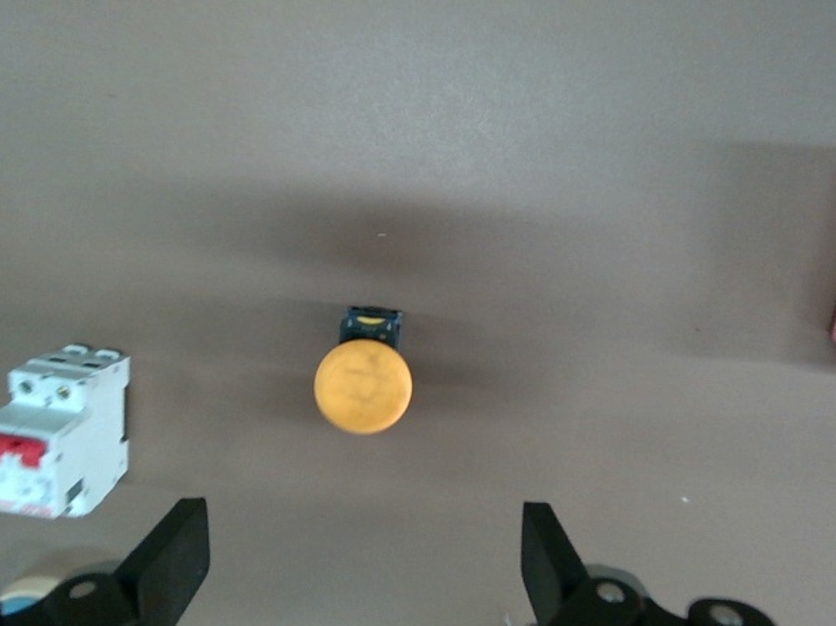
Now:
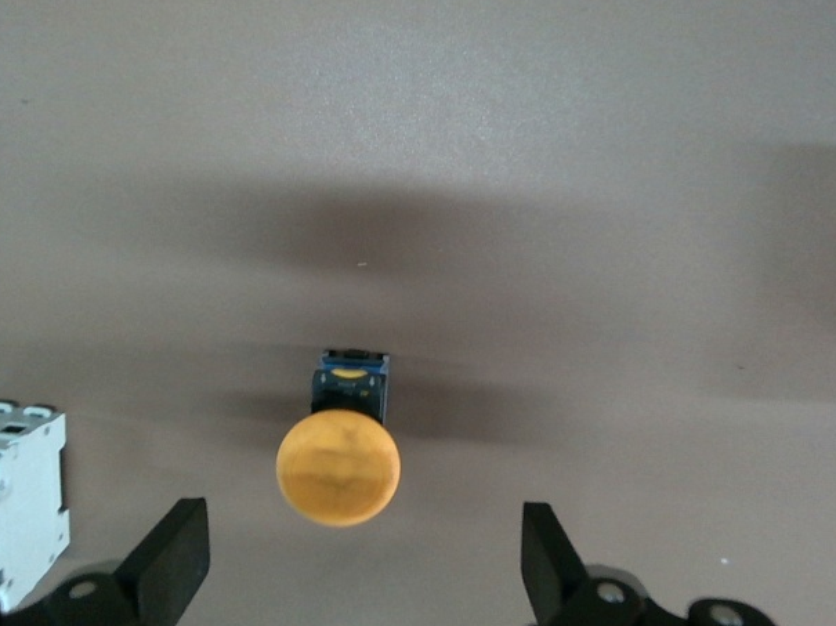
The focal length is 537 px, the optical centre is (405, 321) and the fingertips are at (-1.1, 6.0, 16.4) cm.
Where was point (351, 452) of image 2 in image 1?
[374, 371]
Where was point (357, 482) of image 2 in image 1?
[378, 396]
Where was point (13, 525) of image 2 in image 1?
[91, 443]
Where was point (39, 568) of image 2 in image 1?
[106, 485]
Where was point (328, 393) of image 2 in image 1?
[353, 334]
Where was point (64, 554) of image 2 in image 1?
[123, 479]
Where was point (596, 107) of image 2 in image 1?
[576, 107]
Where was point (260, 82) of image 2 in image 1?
[302, 82]
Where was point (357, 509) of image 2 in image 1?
[377, 418]
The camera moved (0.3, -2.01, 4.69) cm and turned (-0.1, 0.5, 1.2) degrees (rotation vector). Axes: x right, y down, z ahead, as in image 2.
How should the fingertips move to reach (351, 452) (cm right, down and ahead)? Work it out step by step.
In image 1: (374, 371)
Lens distortion: small
With the camera's turn undone = (374, 371) rotated by (0.1, -0.5, -1.2) degrees = (370, 371)
Shift in y = 371 - 452 = -81 px
Pixels from centre = 371 - 321 = 50 px
Depth = (focal length * move down - pixels from centre * move ahead) / shift = (537 * (-2.01) - 50 * 4.69) / (-81) = (-1079.37 - 234.5) / (-81) = -1313.87 / (-81) = 16.2 cm
Right of the camera = (x - centre x) * depth / focal length = (351 - 405) * 16.2 / 537 = -1.6 cm
Down from the camera = (y - centre y) * depth / focal length = (452 - 321) * 16.2 / 537 = 4.0 cm
From the fingertips = (right, down, depth) - fingertips = (-1.6, 4.0, 16.2) - (-1.1, 6.0, 16.4) = (-0.5, -2.0, -0.2) cm
Is that point where the fingertips would close? no
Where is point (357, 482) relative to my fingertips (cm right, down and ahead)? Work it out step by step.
In image 1: (378, 396)
Lens distortion: small
With the camera's turn undone = (378, 396) rotated by (0.1, -0.5, -1.2) degrees = (375, 396)
Shift in y = 396 - 482 = -86 px
Pixels from centre = 396 - 321 = 75 px
Depth = (focal length * move down - pixels from centre * move ahead) / shift = (537 * (-2.01) - 75 * 4.69) / (-86) = (-1079.37 - 351.75) / (-86) = -1431.12 / (-86) = 16.6 cm
Right of the camera = (x - centre x) * depth / focal length = (357 - 405) * 16.6 / 537 = -1.5 cm
Down from the camera = (y - centre y) * depth / focal length = (482 - 321) * 16.6 / 537 = 5.0 cm
From the fingertips = (right, down, depth) - fingertips = (-1.5, 5.0, 16.6) - (-1.1, 6.0, 16.4) = (-0.4, -1.0, 0.2) cm
Is that point where the fingertips would close? yes
